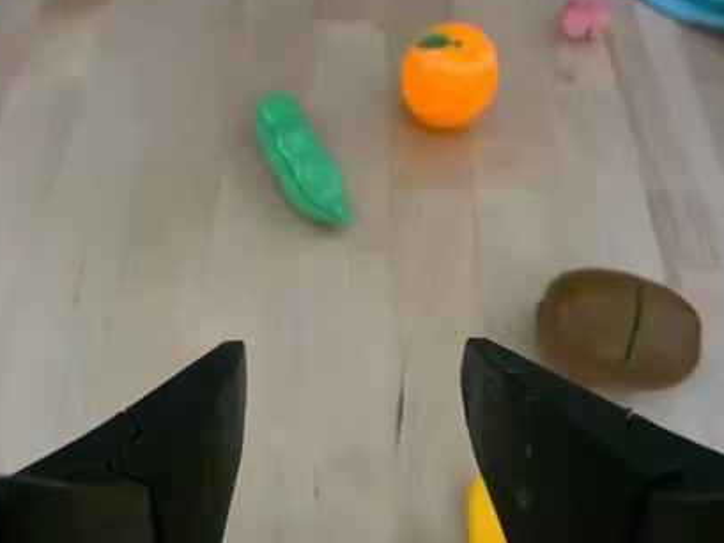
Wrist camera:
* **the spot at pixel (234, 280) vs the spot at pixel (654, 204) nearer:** the spot at pixel (234, 280)
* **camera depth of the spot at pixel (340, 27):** 37cm
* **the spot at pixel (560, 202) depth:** 33cm
